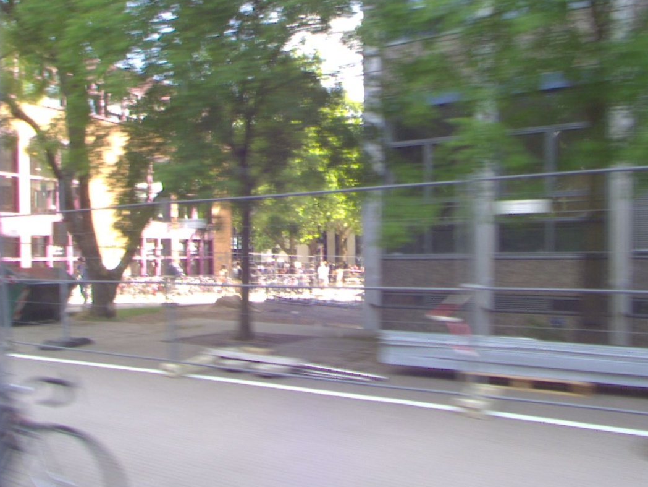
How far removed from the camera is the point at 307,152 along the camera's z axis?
1005cm

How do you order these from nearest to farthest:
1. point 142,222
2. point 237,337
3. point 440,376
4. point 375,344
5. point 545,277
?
point 440,376 → point 142,222 → point 375,344 → point 237,337 → point 545,277

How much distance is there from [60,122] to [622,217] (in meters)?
10.1

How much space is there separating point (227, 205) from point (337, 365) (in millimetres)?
2359

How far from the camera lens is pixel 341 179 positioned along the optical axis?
32.7ft

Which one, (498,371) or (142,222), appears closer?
(498,371)

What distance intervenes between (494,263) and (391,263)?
7.97 ft

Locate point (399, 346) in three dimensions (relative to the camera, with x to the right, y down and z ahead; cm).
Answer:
(85, 112, 683)

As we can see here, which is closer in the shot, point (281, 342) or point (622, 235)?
point (281, 342)

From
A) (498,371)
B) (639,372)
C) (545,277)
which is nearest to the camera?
(639,372)

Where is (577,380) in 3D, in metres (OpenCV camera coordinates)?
(2.45, 1.28, 5.94)

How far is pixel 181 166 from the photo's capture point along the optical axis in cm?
697

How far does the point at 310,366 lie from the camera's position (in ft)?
23.5

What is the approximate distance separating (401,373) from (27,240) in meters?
27.8

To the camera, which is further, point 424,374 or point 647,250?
point 647,250

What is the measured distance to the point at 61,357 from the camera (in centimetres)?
830

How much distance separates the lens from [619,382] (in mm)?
5786

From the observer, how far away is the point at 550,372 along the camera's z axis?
239 inches

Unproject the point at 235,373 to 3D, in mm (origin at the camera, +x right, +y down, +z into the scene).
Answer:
(-1045, 1465, 7031)

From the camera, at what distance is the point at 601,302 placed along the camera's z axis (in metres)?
7.48

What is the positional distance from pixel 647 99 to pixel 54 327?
11029 millimetres

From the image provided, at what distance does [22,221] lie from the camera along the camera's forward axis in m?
29.6

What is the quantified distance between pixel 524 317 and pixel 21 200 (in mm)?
25639
